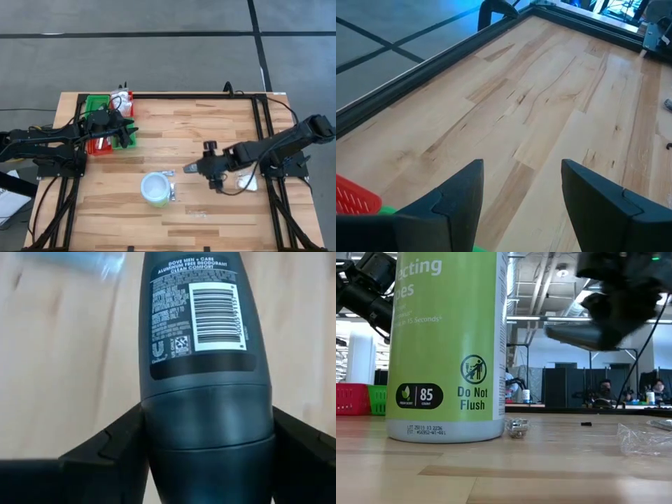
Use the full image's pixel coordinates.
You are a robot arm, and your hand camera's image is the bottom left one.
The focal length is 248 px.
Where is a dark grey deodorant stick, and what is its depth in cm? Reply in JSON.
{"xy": [202, 329], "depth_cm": 7.5}
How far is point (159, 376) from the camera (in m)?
0.076
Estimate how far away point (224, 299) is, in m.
0.078
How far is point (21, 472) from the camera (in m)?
0.035
